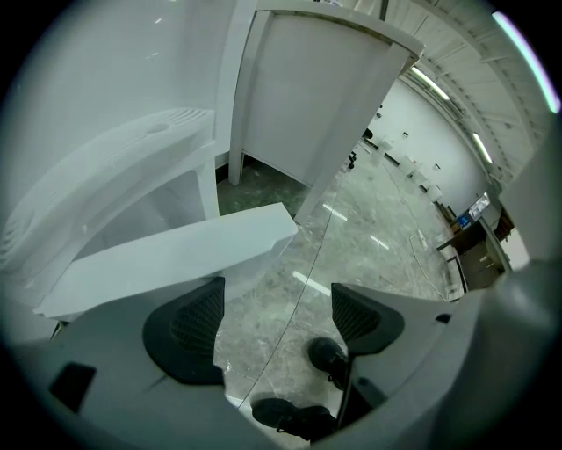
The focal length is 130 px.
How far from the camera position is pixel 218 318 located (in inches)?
2.79

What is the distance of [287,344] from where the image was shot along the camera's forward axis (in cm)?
34.6

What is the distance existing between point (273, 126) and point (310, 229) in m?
0.49

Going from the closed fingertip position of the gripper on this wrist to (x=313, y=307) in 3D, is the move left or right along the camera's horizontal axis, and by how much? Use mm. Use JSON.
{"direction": "right", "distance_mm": 115}

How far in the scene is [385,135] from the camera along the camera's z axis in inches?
136.94

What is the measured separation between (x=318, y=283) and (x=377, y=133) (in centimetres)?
561.4

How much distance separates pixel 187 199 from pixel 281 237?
0.27 m

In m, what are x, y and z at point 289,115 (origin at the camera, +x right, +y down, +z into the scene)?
(0.027, -0.363, 0.382)

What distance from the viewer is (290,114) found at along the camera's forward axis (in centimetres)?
37.9

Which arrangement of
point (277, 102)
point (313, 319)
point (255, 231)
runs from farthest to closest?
point (313, 319)
point (277, 102)
point (255, 231)

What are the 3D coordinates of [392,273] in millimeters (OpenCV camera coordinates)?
(699, 328, 658)

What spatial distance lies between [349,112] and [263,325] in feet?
2.33

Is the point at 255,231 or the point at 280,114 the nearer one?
the point at 255,231

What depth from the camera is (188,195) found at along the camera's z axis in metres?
0.24

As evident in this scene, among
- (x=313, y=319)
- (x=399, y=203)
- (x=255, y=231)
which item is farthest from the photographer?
(x=399, y=203)

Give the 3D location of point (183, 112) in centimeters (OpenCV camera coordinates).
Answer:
(-9.1, -10.2, 8.6)

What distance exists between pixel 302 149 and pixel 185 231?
48.9 centimetres

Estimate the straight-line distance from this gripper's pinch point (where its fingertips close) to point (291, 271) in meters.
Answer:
0.42

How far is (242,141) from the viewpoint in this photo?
1.706ft

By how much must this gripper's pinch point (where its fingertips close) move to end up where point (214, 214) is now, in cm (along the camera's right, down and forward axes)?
(-16.5, -6.9, 18.3)

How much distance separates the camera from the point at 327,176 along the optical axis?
44.8cm

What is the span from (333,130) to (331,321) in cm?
68.0

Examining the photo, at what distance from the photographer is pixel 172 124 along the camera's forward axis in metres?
0.07

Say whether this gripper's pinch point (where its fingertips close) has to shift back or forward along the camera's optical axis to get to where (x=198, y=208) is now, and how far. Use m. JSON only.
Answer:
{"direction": "forward", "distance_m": 0.150}

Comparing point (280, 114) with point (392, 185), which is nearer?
point (280, 114)

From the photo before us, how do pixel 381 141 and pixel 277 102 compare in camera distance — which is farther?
pixel 381 141

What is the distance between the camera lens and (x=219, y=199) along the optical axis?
60.1 centimetres
